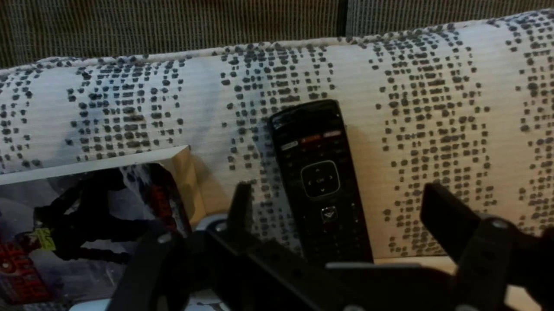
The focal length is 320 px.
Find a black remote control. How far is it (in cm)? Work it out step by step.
Location: (306, 125)
Edge pixels: (286, 194), (355, 178)
Apparent size = sqrt((355 - 286)^2 + (194 - 178)^2) = 71 px
Real size: about 5.2 cm
Depth = focal length * real size / apparent size = 320 * 5.2 / 71 = 23.4 cm
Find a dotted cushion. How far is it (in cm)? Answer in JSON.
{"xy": [441, 89], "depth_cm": 25.5}
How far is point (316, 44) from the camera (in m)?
0.276
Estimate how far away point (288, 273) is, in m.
0.084
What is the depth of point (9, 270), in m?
0.241
